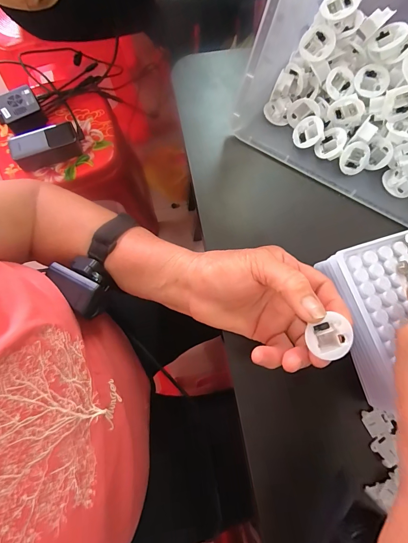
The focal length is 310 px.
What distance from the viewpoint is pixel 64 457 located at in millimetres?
227

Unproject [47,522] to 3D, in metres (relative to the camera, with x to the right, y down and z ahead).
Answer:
(-0.101, 0.156, 0.203)

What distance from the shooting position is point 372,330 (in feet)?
0.862

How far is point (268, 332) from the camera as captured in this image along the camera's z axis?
269mm

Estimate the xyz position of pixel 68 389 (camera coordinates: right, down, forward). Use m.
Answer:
(-0.108, 0.090, 0.242)

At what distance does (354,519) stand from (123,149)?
640 mm

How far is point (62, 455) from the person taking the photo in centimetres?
22.6

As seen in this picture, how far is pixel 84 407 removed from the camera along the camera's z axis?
0.824 feet

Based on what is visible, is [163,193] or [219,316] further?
[163,193]

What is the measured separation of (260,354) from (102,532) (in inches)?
6.75

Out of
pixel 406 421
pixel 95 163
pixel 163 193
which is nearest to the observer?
pixel 406 421

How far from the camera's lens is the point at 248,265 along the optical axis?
0.241 m

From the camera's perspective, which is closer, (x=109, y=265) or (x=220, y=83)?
(x=109, y=265)

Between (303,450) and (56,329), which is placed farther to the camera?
(303,450)

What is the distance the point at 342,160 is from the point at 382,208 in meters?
0.064

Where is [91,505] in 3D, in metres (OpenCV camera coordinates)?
(-0.083, 0.166, 0.233)

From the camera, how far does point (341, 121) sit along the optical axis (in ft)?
1.045

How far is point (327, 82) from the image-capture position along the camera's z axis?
1.017ft

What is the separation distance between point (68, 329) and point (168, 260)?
0.340ft

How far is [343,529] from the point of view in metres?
0.218

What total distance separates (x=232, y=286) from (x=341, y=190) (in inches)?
6.92

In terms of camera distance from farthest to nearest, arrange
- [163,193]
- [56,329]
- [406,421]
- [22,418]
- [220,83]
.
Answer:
[163,193]
[220,83]
[56,329]
[22,418]
[406,421]

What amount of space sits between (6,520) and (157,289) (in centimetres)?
17.8
